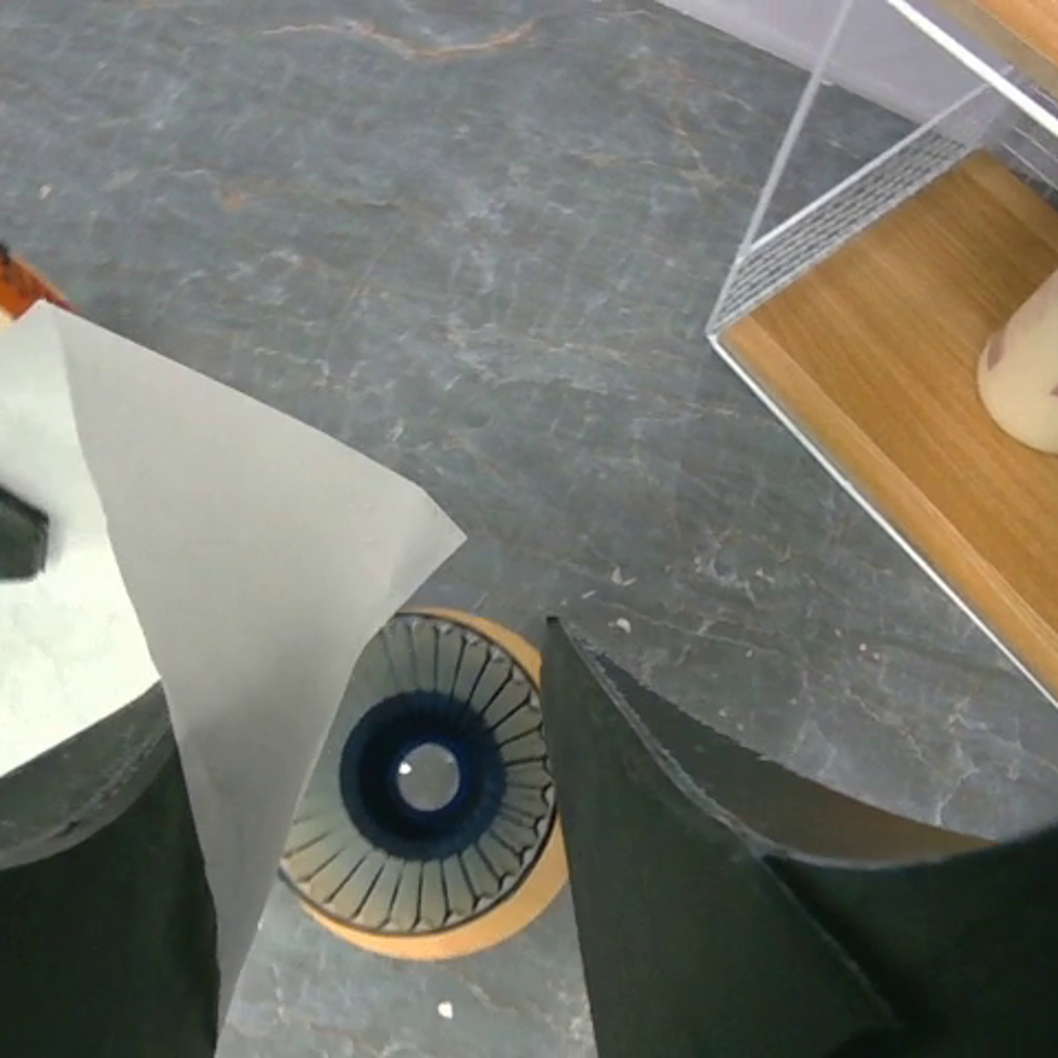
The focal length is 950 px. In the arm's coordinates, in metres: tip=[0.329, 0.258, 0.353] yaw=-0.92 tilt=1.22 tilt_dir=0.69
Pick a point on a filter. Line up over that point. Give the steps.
Filter: at (234, 574)
Spot straight below the gripper: (468, 768)
Offset right in the image ≈ -0.018 m
Offset up in the image ≈ 0.004 m
Image right, in the arm's axes = (cos(yaw), sin(yaw)) = (cos(-0.92), sin(-0.92)) = (0.606, -0.796)
Image up, in the arm's axes = (-sin(yaw), cos(yaw)) = (0.796, 0.606)
Move = offset right * image right + offset up * image up = -0.018 * (0.606, -0.796) + 0.004 * (0.796, 0.606) = (-0.008, 0.017) m
Goal = tip + move = (0.329, 0.258) + (-0.008, 0.017) = (0.321, 0.275) m
Length of the move = sqrt((-0.008)^2 + 0.017^2) = 0.019 m
Lined up to begin with (within 0.02 m)? 0.019 < 0.02, so yes
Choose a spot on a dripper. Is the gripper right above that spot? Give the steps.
Dripper: at (426, 776)
Spot straight below the gripper: (468, 768)
Offset right in the image ≈ -0.016 m
Offset up in the image ≈ -0.001 m
Image right, in the arm's axes = (cos(yaw), sin(yaw)) = (cos(-0.92), sin(-0.92)) = (0.606, -0.796)
Image up, in the arm's axes = (-sin(yaw), cos(yaw)) = (0.796, 0.606)
Move = offset right * image right + offset up * image up = -0.016 * (0.606, -0.796) + (-0.001) * (0.796, 0.606) = (-0.010, 0.012) m
Goal = tip + move = (0.329, 0.258) + (-0.010, 0.012) = (0.319, 0.270) m
Length of the move = sqrt((-0.010)^2 + 0.012^2) = 0.016 m
Lined up (within 0.02 m)? 0.016 < 0.02, so yes
